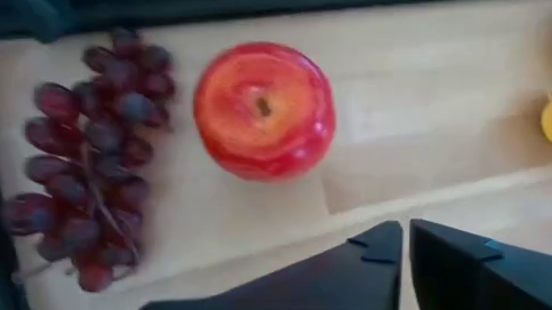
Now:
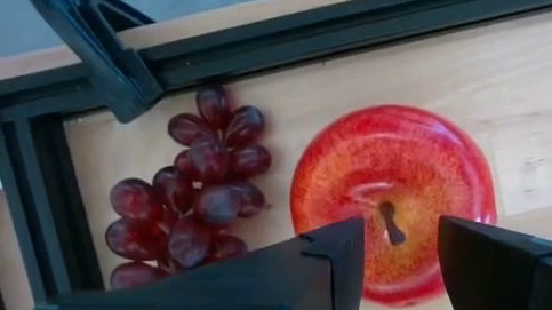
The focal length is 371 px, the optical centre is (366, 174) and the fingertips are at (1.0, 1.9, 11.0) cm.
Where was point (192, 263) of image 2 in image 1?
[108, 149]
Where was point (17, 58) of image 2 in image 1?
out of view
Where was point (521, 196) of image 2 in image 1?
[363, 129]
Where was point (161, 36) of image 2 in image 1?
out of view
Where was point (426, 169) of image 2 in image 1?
[288, 82]
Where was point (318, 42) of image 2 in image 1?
[217, 5]
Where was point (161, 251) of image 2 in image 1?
[74, 148]
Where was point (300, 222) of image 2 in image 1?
[201, 113]
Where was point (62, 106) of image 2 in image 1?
out of view
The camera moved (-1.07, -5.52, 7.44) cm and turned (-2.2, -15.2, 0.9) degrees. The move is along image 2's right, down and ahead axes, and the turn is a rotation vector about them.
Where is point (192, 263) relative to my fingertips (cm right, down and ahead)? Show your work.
In image 1: (108, 149)
Lens distortion: small
With the camera's turn undone = (108, 149) rotated by (2.2, 15.2, -0.9) degrees = (233, 142)
Shift in y = 142 - 263 = -121 px
Pixels from centre = 142 - 174 = -32 px
Depth = (focal length * move down - pixels from centre * move ahead) / shift = (371 * (-5.52) - (-32) * 7.44) / (-121) = (-2047.92 - (-238.08)) / (-121) = -1809.84 / (-121) = 15.0 cm
Right of the camera = (x - centre x) * depth / focal length = (192 - 366) * 15.0 / 371 = -7.0 cm
Down from the camera = (y - centre y) * depth / focal length = (263 - 174) * 15.0 / 371 = 3.6 cm
From the fingertips = (right, down, depth) - fingertips = (-7.0, 3.6, 15.0) - (1.0, 1.9, 11.0) = (-8.0, 1.7, 4.0) cm
Is that point where the fingertips would close? no
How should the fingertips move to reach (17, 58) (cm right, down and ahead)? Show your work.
In image 1: out of view, so can't triangulate
Depth ≈ 18.2 cm
Right of the camera ≈ -17.3 cm
Down from the camera ≈ -5.7 cm
From the fingertips = (right, down, depth) - fingertips = (-17.3, -5.7, 18.2) - (1.0, 1.9, 11.0) = (-18.3, -7.6, 7.2) cm
Is that point where the fingertips would close? no
